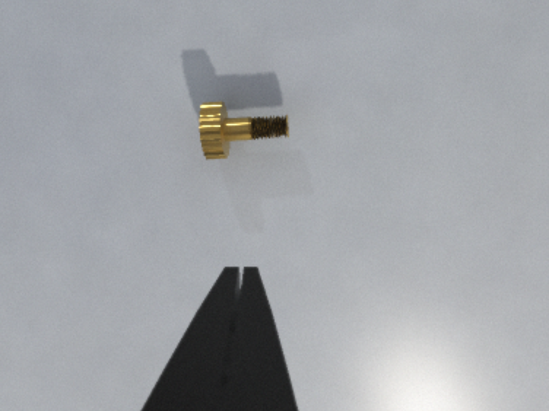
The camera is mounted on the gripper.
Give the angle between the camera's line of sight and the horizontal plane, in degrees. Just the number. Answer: 70
